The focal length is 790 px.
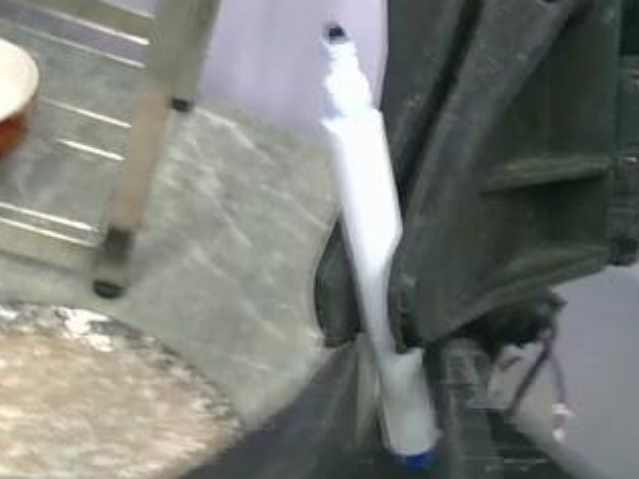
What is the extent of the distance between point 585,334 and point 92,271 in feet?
1.432

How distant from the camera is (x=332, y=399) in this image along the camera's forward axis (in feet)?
0.353

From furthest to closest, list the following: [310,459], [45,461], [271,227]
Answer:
[271,227]
[45,461]
[310,459]

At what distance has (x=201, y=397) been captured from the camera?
0.523 meters

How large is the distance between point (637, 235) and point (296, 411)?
10.8 cm

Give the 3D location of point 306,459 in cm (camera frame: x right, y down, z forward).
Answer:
(-0.1, 2.4, 8.7)

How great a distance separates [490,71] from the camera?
0.494 ft

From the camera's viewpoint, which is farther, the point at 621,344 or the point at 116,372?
the point at 621,344

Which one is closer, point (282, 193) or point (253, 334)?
point (253, 334)

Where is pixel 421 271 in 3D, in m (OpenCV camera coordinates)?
(0.017, 0.005, 0.129)

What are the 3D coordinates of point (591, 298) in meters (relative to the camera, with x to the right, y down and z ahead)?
(0.274, 0.059, 0.769)

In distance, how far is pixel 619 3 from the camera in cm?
16.6

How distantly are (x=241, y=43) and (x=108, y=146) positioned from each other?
20.5cm

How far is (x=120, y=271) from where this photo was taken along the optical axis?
0.585 m

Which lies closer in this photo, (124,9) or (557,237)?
(557,237)

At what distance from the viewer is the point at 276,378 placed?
0.577 m

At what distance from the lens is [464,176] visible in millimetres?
139

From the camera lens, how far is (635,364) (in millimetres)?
713

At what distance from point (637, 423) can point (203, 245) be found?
15.68 inches

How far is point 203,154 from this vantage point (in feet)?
2.448

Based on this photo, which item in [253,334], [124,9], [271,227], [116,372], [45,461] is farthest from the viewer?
[124,9]

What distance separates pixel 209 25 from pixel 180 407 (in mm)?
373

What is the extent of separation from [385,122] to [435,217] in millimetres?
29
